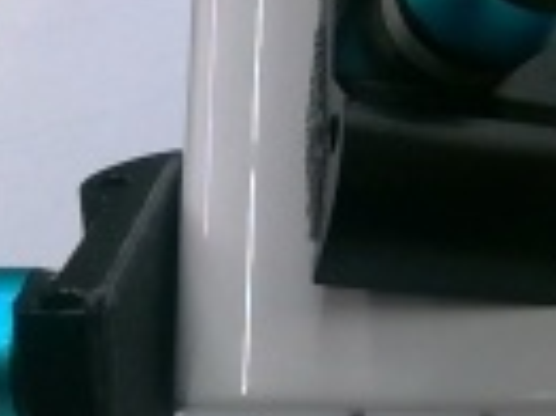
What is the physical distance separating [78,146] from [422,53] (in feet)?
1.01

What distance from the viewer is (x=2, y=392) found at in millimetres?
82

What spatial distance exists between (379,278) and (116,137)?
0.951 feet

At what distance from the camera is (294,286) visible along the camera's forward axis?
0.09 metres

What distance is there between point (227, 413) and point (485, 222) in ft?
0.10

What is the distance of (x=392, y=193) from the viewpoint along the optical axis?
0.273 feet

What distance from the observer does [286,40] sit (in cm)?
10.2

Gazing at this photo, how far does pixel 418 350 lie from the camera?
0.293ft

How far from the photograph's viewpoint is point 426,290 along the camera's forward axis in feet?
0.29

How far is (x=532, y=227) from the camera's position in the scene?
0.09m

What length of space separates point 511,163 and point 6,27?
432mm

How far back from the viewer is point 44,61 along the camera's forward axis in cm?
43.3

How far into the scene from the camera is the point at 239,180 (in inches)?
3.80

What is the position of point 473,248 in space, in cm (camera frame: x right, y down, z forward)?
(1.8, 0.4, 8.5)

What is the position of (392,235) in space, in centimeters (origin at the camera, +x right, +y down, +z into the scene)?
(1.1, 0.3, 8.5)

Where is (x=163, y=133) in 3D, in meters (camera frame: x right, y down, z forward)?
(-0.043, -0.028, 0.353)
